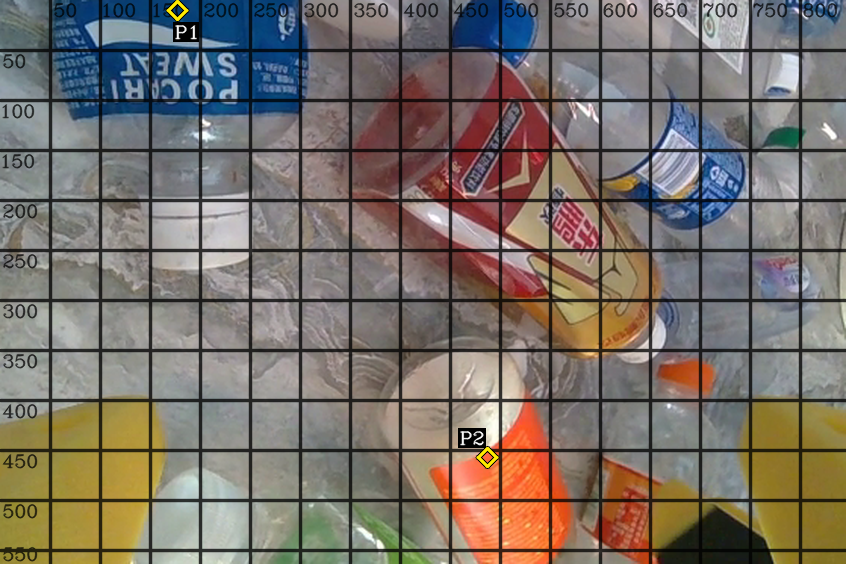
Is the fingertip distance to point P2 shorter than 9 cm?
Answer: no
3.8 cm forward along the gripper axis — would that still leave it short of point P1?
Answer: yes
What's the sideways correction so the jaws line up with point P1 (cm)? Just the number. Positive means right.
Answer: -6.5
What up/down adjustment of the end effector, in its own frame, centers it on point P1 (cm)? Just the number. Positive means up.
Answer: 5.4
